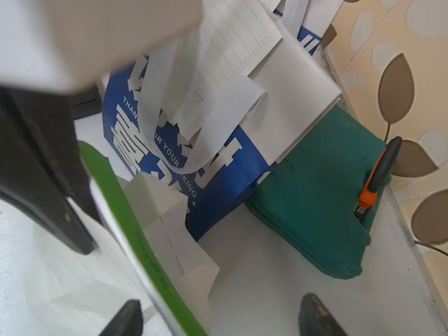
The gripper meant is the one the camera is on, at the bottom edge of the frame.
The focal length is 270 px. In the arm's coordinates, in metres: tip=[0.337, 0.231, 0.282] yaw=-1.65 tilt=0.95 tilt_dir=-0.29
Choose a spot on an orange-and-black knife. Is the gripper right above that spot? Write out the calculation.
Orange-and-black knife: pixel (378, 172)
Spot straight below the gripper: (153, 306)
Error right in the picture ≈ 0.302 m
Error up in the picture ≈ 0.169 m
Picture right, in the arm's axes = (cos(yaw), sin(yaw)) = (cos(-1.65), sin(-1.65)) = (-0.079, -0.997)
Picture up, in the arm's axes = (-sin(yaw), cos(yaw)) = (0.997, -0.079)
Move = error right × picture right + error up × picture up = 0.302 × (-0.079, -0.997) + 0.169 × (0.997, -0.079) = (0.145, -0.314) m
Goal = tip + move = (0.337, 0.231) + (0.145, -0.314) = (0.482, -0.083) m
Distance to move = √(0.145² + (-0.314)²) = 0.346 m
Lined up (within 0.02 m)? 0.346 ≥ 0.02, so no
